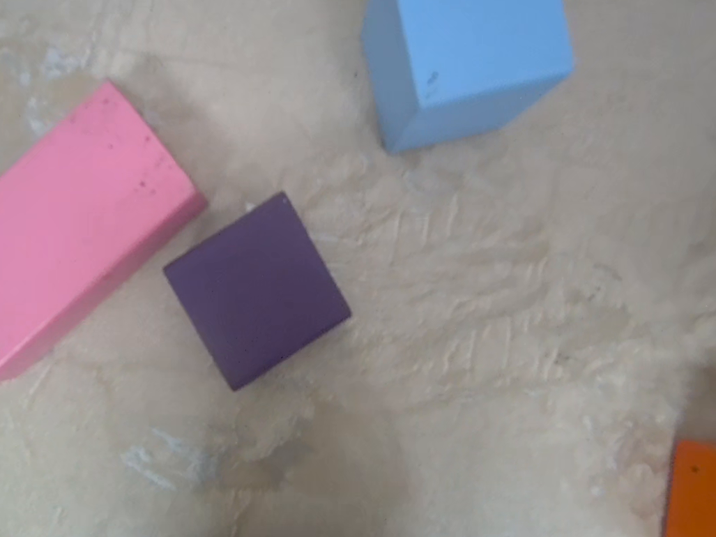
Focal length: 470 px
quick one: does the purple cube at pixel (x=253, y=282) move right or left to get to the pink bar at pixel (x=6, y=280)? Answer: Left.
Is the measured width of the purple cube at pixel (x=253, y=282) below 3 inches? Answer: Yes.
